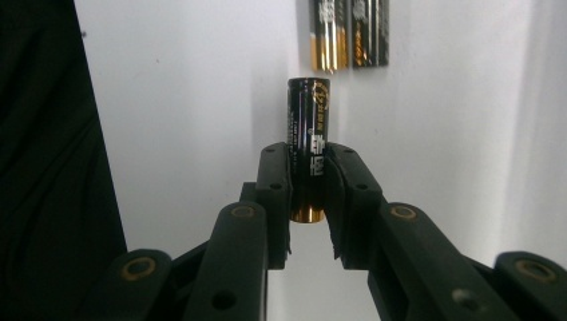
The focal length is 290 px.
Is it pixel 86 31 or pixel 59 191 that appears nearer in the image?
pixel 86 31

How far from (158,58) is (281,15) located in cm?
5.4

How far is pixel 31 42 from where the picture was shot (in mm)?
186

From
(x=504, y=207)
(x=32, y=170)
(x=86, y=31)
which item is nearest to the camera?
(x=86, y=31)

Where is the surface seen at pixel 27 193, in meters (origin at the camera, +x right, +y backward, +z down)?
(-0.182, -0.206, 0.024)

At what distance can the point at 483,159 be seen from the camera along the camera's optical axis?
135 mm

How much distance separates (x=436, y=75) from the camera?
4.90 inches

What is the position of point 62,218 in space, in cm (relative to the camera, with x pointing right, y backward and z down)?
(-16.0, -20.9, 4.2)

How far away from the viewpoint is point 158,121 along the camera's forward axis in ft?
0.414

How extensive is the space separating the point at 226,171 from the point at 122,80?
5.8cm

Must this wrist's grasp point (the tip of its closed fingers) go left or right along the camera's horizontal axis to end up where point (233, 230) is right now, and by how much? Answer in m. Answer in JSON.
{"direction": "left", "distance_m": 0.020}

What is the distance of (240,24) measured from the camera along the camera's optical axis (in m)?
0.117

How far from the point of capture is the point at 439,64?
0.405 feet

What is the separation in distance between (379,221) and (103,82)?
0.121 m

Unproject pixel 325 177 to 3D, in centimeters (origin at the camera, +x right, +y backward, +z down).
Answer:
(1.4, -9.8, 0.6)

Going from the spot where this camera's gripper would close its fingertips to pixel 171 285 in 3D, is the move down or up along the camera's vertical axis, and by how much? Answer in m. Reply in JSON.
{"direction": "down", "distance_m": 0.019}

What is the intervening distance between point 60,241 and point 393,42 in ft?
0.827

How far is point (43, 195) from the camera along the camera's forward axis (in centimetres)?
20.7

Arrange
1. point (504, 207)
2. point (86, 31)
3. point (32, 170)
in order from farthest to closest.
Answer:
1. point (32, 170)
2. point (504, 207)
3. point (86, 31)

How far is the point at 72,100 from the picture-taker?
0.199 m

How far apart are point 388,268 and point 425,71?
0.092 meters

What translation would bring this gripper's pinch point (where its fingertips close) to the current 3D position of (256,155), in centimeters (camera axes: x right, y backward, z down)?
(-2.1, -1.8, -0.9)

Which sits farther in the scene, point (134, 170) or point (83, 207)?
point (83, 207)

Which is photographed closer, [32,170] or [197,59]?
[197,59]

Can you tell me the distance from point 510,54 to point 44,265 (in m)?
0.314

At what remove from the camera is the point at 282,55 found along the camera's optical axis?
12.1cm

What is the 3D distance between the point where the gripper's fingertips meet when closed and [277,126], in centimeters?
2.9
